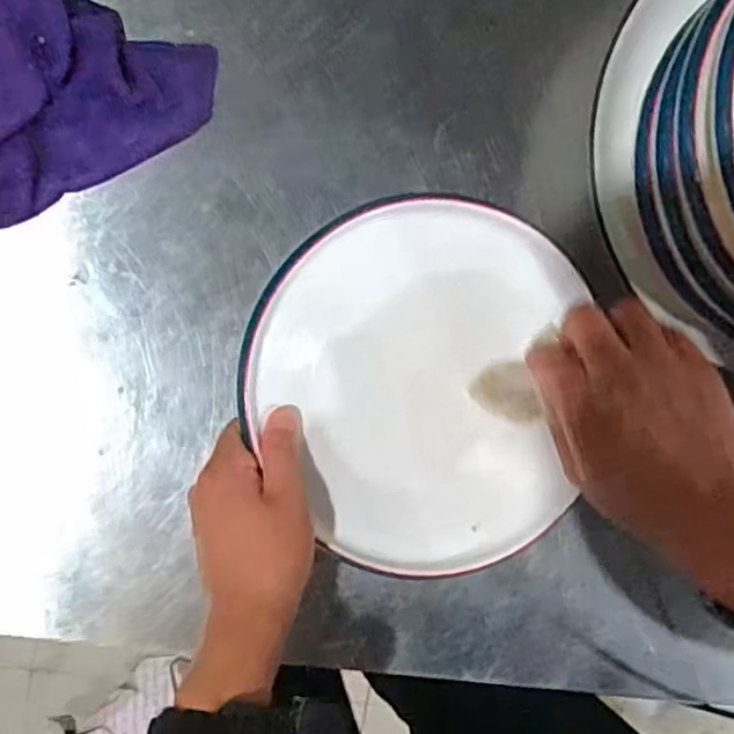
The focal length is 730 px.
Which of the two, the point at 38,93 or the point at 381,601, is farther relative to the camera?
the point at 381,601

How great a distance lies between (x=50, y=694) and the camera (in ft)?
4.04

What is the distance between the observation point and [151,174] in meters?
0.47

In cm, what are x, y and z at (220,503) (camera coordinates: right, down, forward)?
(-8.3, 7.7, 40.6)

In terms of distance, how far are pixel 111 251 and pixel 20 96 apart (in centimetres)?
10.1

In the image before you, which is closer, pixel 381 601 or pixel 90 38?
pixel 90 38

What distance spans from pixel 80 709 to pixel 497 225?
3.916 ft

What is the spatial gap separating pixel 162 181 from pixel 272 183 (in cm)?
7.0

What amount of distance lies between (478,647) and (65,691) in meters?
1.02

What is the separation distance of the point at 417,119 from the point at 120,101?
188 millimetres

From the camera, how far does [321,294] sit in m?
0.47

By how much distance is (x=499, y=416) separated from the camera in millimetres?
486

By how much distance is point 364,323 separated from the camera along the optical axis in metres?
0.48

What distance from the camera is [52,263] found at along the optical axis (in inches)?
17.96

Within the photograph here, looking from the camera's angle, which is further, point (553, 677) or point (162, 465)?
point (553, 677)

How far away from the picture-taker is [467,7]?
0.49 m

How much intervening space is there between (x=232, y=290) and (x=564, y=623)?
335mm

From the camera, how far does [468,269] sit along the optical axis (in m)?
0.48

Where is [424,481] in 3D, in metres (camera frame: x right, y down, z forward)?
(0.038, 0.076, 0.486)

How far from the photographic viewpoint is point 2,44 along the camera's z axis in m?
0.44

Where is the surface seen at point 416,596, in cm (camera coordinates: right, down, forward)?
(3.5, 16.2, 50.9)
